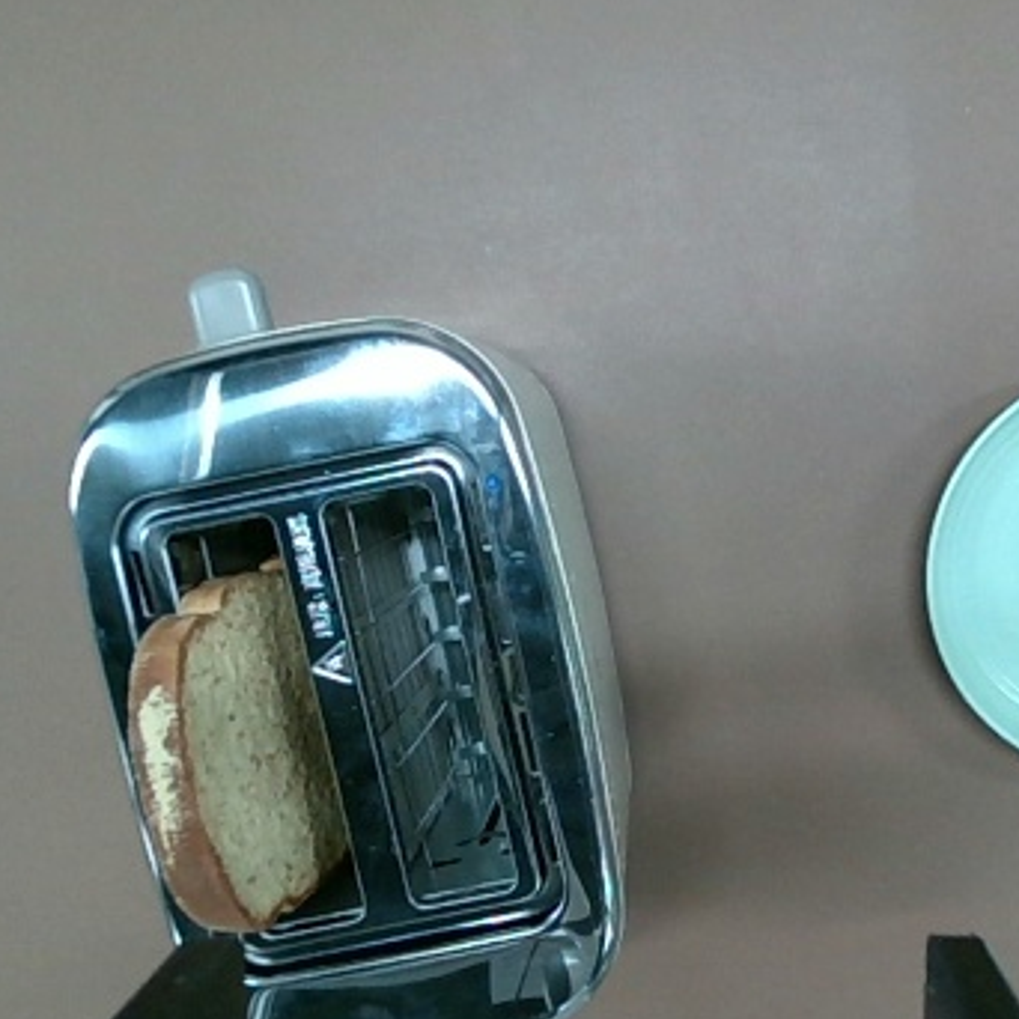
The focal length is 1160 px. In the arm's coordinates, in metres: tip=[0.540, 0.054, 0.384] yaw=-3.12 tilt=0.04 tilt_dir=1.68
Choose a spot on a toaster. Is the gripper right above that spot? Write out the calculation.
Toaster: at (370, 454)
Spot straight below the gripper: (638, 553)
Gap right in the image ≈ -0.080 m
Gap up in the image ≈ 0.062 m
Image right, in the arm's axes = (cos(yaw), sin(yaw)) = (cos(-3.12), sin(-3.12)) = (-1.000, -0.022)
Image up, in the arm's axes = (-sin(yaw), cos(yaw)) = (0.022, -1.000)
Move = gap right × image right + gap up × image up = -0.080 × (-1.000, -0.022) + 0.062 × (0.022, -1.000) = (0.081, -0.060) m
New position = tip + move = (0.540, 0.054) + (0.081, -0.060) = (0.621, -0.006) m
Distance to move = √(0.081² + (-0.060)²) = 0.101 m
Lined up (within 0.02 m)? 0.101 ≥ 0.02, so no
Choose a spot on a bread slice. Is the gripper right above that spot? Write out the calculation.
Bread slice: at (230, 764)
Spot straight below the gripper: (638, 553)
Gap right in the image ≈ -0.122 m
Gap up in the image ≈ -0.030 m
Image right, in the arm's axes = (cos(yaw), sin(yaw)) = (cos(-3.12), sin(-3.12)) = (-1.000, -0.022)
Image up, in the arm's axes = (-sin(yaw), cos(yaw)) = (0.022, -1.000)
Move = gap right × image right + gap up × image up = -0.122 × (-1.000, -0.022) + (-0.030) × (0.022, -1.000) = (0.121, 0.033) m
New position = tip + move = (0.540, 0.054) + (0.121, 0.033) = (0.661, 0.087) m
Distance to move = √(0.121² + 0.033²) = 0.125 m
Lined up (within 0.02 m)? 0.125 ≥ 0.02, so no
